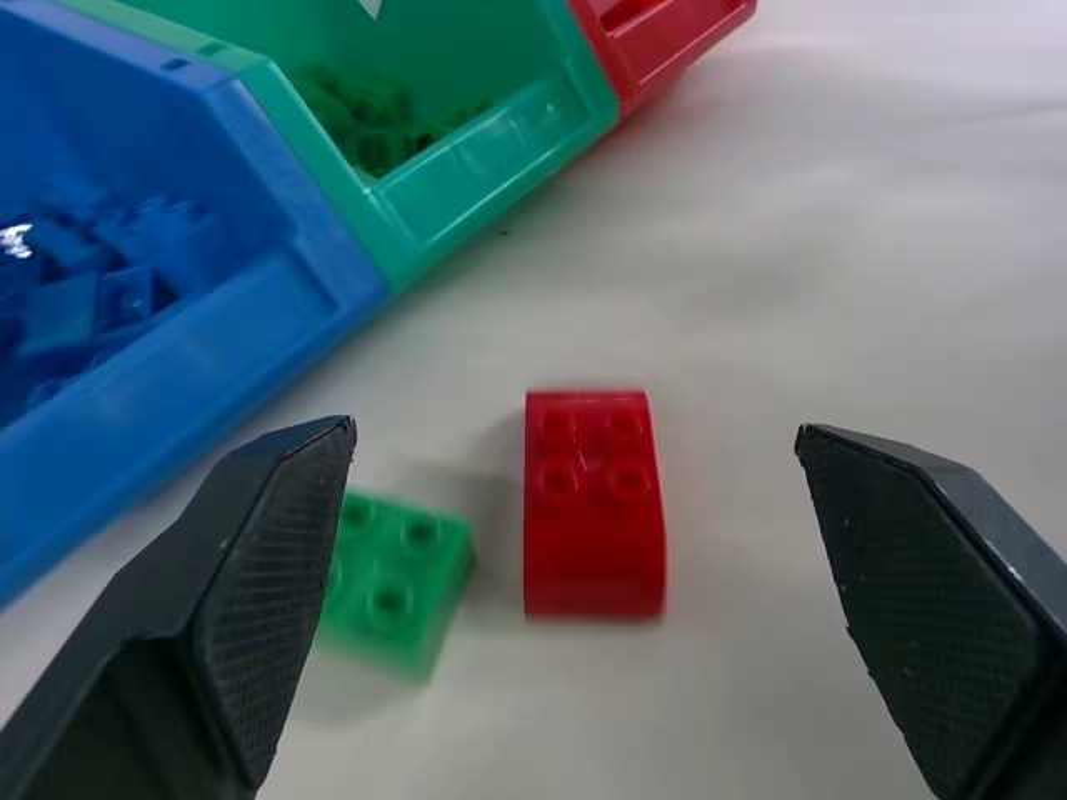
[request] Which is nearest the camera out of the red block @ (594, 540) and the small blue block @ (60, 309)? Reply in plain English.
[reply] The red block is nearer the lens.
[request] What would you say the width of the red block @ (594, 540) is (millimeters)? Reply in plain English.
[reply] About 29 millimetres, judging by the image.
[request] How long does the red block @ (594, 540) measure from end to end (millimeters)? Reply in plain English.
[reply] That's around 53 millimetres.
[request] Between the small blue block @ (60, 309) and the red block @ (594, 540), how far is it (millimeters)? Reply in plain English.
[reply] Approximately 168 millimetres.
